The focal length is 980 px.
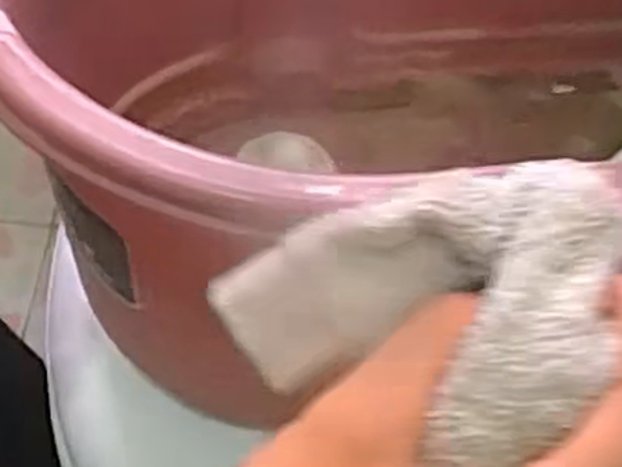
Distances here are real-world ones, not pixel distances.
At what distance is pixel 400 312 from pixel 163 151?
7.0 cm

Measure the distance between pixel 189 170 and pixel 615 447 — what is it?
0.379 ft

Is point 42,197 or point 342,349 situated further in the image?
point 42,197

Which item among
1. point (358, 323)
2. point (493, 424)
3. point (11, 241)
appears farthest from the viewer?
point (11, 241)

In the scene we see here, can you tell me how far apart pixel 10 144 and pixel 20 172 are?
0.04 meters

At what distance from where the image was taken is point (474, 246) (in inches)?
8.81

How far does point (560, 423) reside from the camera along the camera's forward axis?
0.667ft

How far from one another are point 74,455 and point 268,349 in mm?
279

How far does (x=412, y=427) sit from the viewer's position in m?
0.21

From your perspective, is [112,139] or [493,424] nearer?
[493,424]

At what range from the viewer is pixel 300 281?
23.0 centimetres

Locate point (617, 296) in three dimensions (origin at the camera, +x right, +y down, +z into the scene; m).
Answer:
(0.067, 0.014, 0.218)

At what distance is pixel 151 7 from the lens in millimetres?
438

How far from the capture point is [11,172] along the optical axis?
1.00 metres

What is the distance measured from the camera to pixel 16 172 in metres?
1.00

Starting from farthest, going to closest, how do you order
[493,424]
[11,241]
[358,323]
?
[11,241] > [358,323] > [493,424]

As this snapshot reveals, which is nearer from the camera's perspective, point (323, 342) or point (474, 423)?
point (474, 423)

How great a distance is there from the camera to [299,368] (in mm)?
231

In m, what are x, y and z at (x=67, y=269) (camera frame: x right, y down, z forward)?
(-0.123, 0.018, 0.492)

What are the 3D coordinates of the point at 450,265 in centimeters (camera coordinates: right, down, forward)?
(3.2, 0.7, 22.9)

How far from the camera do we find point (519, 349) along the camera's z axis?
0.671ft

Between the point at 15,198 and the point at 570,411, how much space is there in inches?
34.64

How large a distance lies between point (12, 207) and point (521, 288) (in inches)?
34.20
